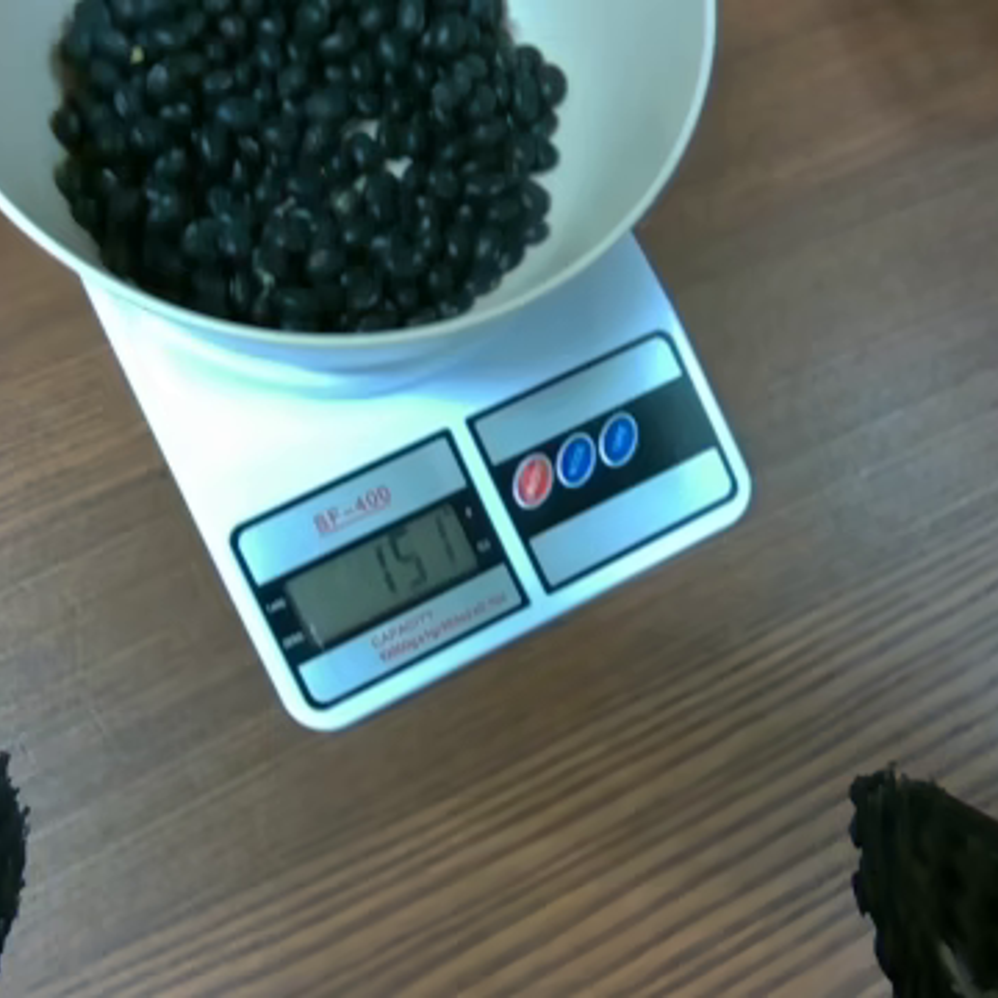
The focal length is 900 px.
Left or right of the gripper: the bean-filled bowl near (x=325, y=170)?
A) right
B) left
B) left
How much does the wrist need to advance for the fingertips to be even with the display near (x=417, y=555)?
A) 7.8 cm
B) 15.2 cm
B) 15.2 cm
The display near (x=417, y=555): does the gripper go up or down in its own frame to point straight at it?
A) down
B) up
A) down
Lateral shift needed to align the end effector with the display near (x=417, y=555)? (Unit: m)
Left by 0.012 m
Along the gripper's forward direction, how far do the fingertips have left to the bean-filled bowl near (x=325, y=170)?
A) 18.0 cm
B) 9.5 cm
A) 18.0 cm
